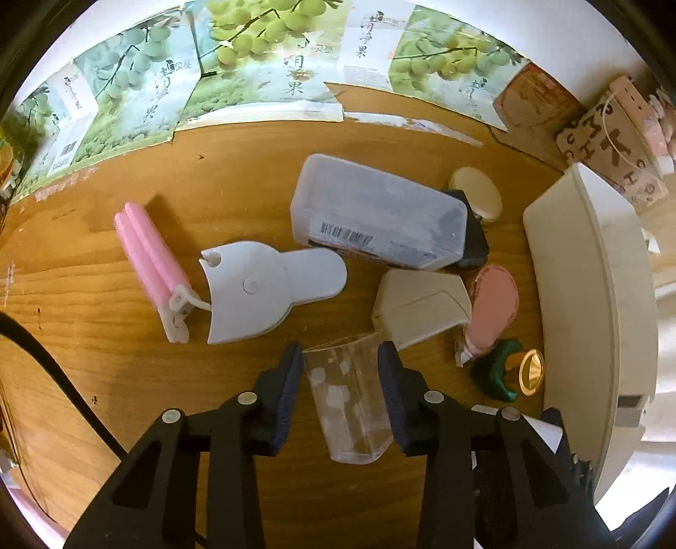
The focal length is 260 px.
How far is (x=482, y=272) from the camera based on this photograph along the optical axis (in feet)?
0.531

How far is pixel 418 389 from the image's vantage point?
0.277 feet

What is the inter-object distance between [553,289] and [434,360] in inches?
4.96

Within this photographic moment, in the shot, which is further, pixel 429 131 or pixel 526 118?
pixel 526 118

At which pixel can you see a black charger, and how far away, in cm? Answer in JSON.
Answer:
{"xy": [475, 241], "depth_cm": 15.6}

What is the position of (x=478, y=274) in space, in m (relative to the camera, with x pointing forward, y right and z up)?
(0.161, 0.097, 0.005)

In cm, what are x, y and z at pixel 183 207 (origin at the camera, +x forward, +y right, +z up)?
(15.4, -11.0, 5.3)

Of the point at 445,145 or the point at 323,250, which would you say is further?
the point at 445,145

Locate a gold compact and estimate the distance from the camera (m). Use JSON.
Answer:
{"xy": [478, 194], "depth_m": 0.179}

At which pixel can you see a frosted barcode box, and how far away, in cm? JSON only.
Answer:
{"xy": [372, 216], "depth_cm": 11.4}

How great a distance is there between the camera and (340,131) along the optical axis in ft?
0.618

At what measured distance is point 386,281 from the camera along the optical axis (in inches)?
5.71

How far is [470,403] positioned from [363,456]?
0.096m

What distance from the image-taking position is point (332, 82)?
0.204 m

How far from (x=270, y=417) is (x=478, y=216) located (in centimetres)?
19.1

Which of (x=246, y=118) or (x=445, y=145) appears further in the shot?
(x=445, y=145)

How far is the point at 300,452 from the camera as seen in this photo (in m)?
0.133

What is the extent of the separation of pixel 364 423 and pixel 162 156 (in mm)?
239

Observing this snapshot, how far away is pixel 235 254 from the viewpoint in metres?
0.135

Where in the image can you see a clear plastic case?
(349, 410)

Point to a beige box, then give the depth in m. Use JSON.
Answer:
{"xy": [423, 308], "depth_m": 0.141}

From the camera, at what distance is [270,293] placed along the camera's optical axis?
0.133 m
